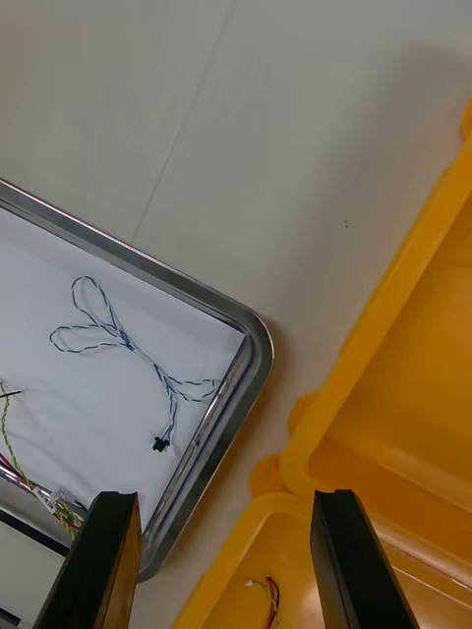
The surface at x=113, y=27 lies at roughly 28 cm from the camera.
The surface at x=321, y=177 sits 28 cm from the camera.
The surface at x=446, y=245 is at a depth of 27 cm.
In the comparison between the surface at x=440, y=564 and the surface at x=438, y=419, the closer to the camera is the surface at x=440, y=564.
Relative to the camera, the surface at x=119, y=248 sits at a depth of 27 cm.
